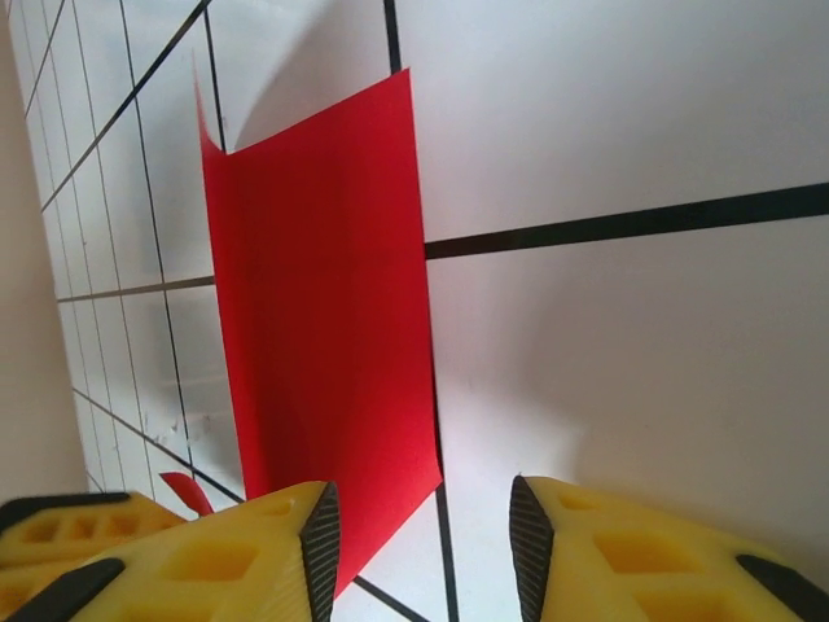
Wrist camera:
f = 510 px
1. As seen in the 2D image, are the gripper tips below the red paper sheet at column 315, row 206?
Yes.
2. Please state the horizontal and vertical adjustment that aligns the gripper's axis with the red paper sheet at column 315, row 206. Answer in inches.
Left 1.2 inches, up 1.4 inches.
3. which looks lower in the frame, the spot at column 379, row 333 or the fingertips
The fingertips.
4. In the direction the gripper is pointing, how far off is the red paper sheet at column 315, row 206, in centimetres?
Around 7.7 centimetres.
